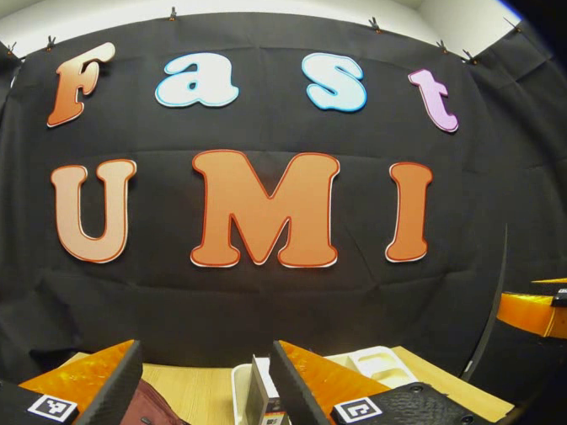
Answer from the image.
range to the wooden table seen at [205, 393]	55.3 cm
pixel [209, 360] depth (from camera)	68.2 cm
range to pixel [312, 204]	68.8 cm
